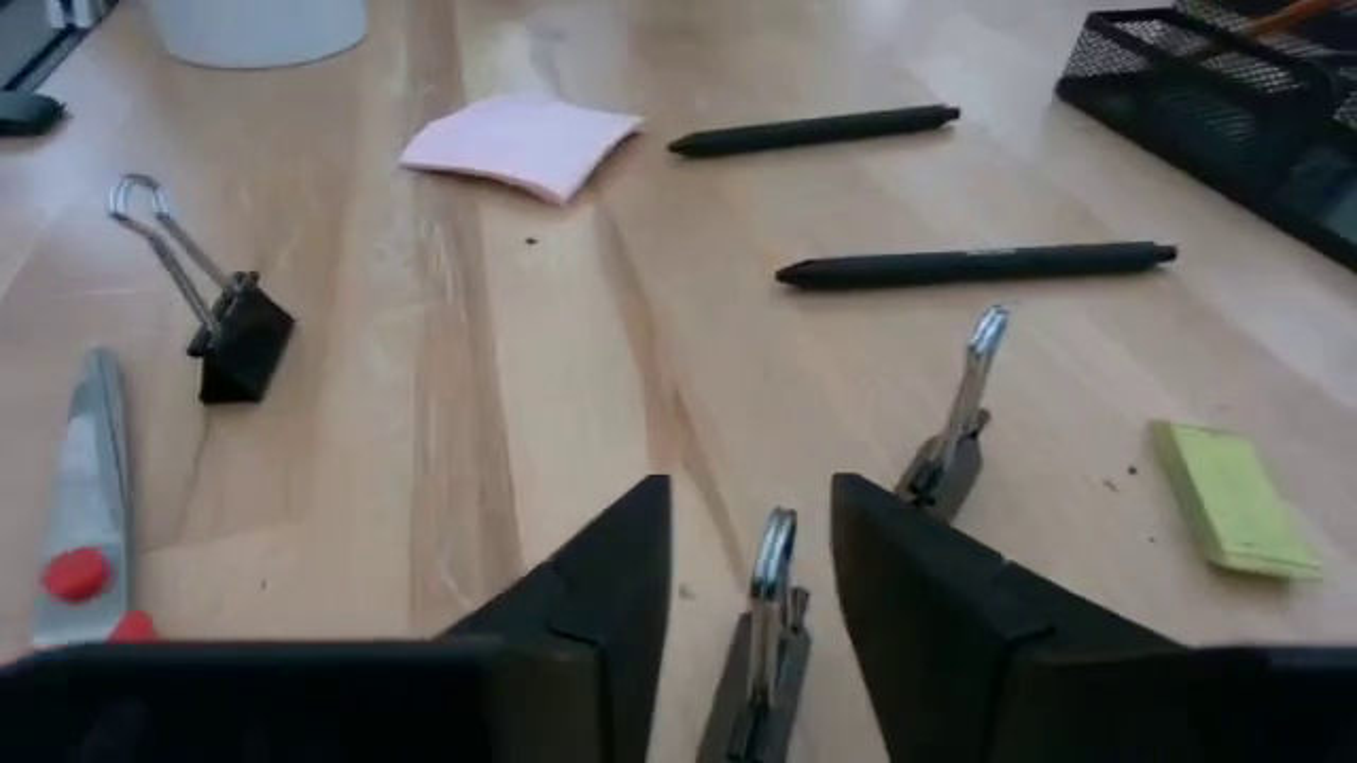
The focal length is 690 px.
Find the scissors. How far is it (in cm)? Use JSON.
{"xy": [87, 613], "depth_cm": 13.2}
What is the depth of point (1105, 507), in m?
0.167
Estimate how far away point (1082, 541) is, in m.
0.160
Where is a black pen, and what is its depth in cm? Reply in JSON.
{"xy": [870, 272], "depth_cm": 22.3}
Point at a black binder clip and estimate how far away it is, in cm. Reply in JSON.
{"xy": [760, 711], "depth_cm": 12.4}
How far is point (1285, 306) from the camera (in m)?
0.231
